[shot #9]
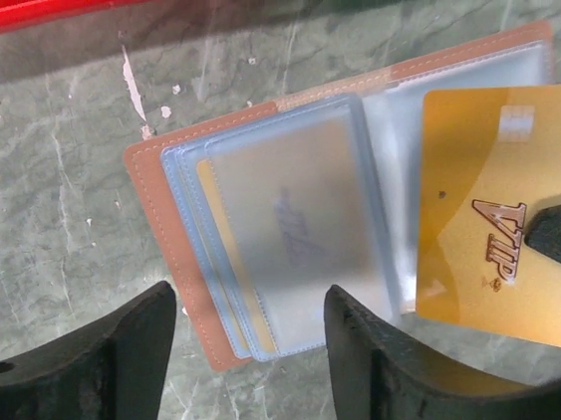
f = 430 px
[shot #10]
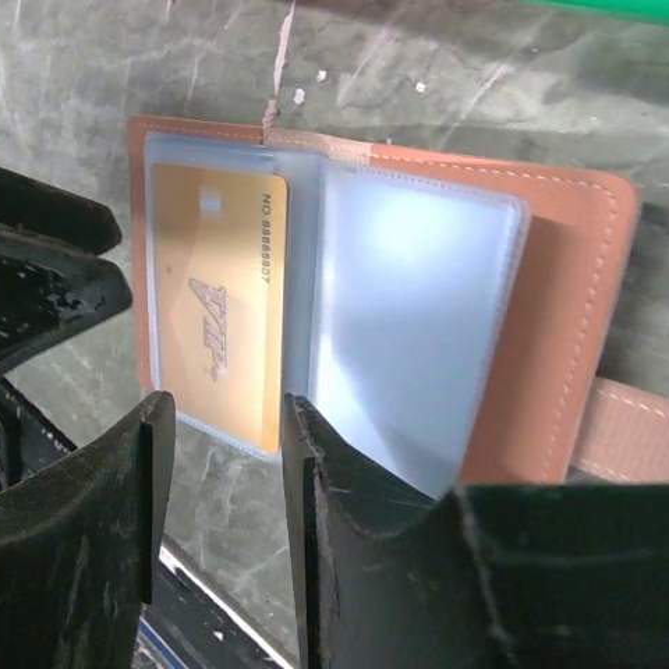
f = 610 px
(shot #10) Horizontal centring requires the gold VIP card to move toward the right.
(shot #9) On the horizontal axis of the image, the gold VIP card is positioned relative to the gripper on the right.
